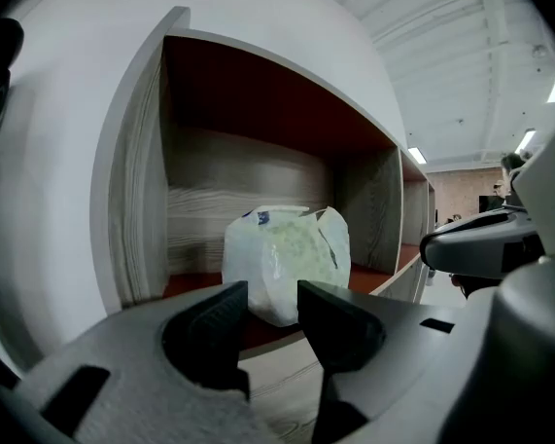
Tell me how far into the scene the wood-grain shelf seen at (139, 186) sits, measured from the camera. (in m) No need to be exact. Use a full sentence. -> The depth of the wood-grain shelf seen at (139, 186) is 0.08 m.
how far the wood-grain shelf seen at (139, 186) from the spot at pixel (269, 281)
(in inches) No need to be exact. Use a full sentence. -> The wood-grain shelf seen at (139, 186) and the spot at pixel (269, 281) are 5 in apart.
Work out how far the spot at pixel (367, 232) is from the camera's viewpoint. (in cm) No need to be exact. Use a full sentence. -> The spot at pixel (367, 232) is at a depth of 23 cm.
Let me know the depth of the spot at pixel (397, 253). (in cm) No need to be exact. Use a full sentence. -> The range from the camera to the spot at pixel (397, 253) is 19 cm.
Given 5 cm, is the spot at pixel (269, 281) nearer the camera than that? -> No.
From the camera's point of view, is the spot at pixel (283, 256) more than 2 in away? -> Yes.
